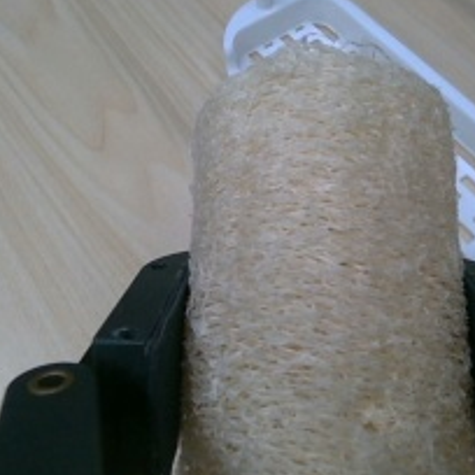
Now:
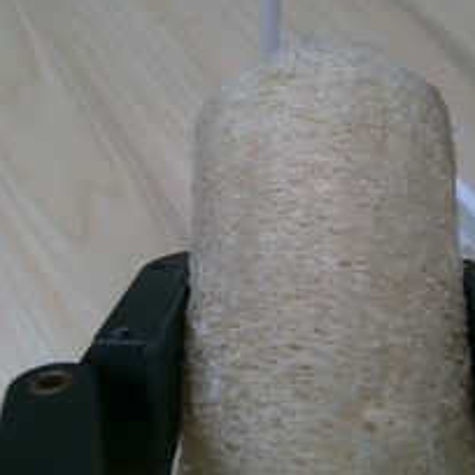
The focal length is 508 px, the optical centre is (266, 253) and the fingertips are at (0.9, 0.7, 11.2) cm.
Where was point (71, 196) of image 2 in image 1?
[89, 114]
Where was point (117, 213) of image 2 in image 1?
[132, 123]
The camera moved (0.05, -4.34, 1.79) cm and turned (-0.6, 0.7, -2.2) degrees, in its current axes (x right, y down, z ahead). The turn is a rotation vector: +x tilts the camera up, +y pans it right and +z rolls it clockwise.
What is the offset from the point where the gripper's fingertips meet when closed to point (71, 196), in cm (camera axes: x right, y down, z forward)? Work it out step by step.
Match in image 1: (89, 114)
Lens distortion: small
Without the rotation = (89, 114) rotated by (0.6, -0.7, 2.2) degrees = (87, 101)
Parallax in y = 101 - 196 = -95 px
Pixels from centre = 101 - 253 = -152 px
Depth = (focal length * move down - pixels from centre * move ahead) / parallax = (508 * (-4.34) - (-152) * 1.79) / (-95) = (-2204.72 - (-272.08)) / (-95) = -1932.64 / (-95) = 20.3 cm
Right of the camera = (x - centre x) * depth / focal length = (71 - 266) * 20.3 / 508 = -7.8 cm
Down from the camera = (y - centre y) * depth / focal length = (196 - 253) * 20.3 / 508 = -2.3 cm
Offset = (right, down, depth) - fingertips = (-7.8, -2.3, 20.3) - (0.9, 0.7, 11.2) = (-8.7, -3.0, 9.1) cm
Between the fingers? no
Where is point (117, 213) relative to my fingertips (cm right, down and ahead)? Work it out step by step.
Match in image 1: (132, 123)
Lens distortion: small
Without the rotation = (132, 123) rotated by (0.6, -0.7, 2.2) degrees = (130, 112)
Parallax in y = 112 - 213 = -101 px
Pixels from centre = 112 - 253 = -141 px
Depth = (focal length * move down - pixels from centre * move ahead) / parallax = (508 * (-4.34) - (-141) * 1.79) / (-101) = (-2204.72 - (-252.39)) / (-101) = -1952.33 / (-101) = 19.3 cm
Right of the camera = (x - centre x) * depth / focal length = (117 - 266) * 19.3 / 508 = -5.7 cm
Down from the camera = (y - centre y) * depth / focal length = (213 - 253) * 19.3 / 508 = -1.5 cm
Offset = (right, down, depth) - fingertips = (-5.7, -1.5, 19.3) - (0.9, 0.7, 11.2) = (-6.6, -2.2, 8.1) cm
Between the fingers? no
